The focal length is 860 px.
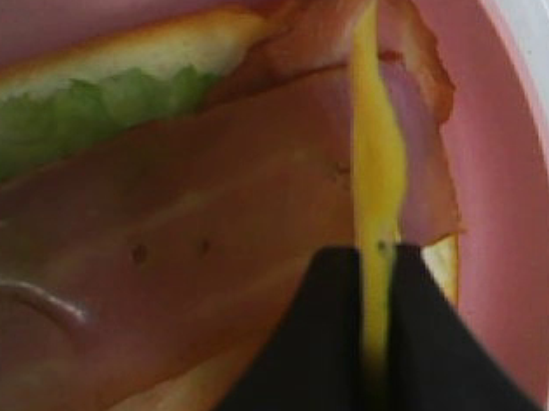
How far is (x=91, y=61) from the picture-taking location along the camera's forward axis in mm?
155

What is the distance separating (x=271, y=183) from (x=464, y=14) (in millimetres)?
60

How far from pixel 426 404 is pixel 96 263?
0.083m

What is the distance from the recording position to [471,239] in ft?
0.693

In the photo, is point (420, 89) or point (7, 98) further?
point (420, 89)

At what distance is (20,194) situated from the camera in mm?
145

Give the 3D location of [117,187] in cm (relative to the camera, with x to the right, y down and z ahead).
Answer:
(-2.7, -0.3, 15.1)

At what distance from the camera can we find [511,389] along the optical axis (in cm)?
8.3

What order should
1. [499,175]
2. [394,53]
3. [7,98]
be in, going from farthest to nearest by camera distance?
[499,175] > [394,53] > [7,98]

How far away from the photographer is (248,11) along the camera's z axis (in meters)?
0.171

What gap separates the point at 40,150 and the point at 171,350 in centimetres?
4.2

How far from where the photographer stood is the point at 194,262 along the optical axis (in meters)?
0.158

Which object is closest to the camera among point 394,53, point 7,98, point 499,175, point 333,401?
point 333,401

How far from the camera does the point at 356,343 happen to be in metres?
0.099

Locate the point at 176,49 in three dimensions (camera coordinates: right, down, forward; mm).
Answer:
(-18, -29, 160)

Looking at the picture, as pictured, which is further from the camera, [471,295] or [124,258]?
[471,295]

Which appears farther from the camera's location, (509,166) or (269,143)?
(509,166)

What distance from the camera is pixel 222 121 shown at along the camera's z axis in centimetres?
15.8

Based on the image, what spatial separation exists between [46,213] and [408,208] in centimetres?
7.1

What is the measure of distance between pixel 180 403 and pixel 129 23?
7.4 cm

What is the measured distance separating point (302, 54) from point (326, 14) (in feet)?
0.036

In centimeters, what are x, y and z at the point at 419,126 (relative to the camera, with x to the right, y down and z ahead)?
(3.0, -1.6, 17.8)

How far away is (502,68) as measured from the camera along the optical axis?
0.186m
